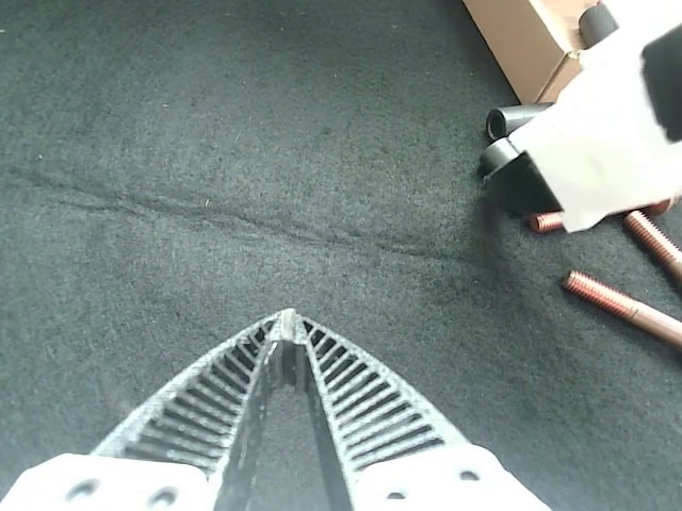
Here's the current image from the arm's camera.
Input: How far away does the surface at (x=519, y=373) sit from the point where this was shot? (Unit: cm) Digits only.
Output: 18.4
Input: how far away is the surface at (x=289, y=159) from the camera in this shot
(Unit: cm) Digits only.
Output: 21.0
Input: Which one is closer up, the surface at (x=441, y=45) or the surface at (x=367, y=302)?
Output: surface at (x=367, y=302)
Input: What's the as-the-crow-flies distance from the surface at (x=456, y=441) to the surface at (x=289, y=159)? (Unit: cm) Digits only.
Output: 15.1
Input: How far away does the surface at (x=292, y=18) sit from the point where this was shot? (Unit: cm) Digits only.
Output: 25.0
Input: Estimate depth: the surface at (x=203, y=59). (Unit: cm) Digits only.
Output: 22.7
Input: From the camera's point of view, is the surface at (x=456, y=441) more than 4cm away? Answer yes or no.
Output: yes
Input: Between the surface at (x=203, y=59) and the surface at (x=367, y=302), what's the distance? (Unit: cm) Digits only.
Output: 13.8
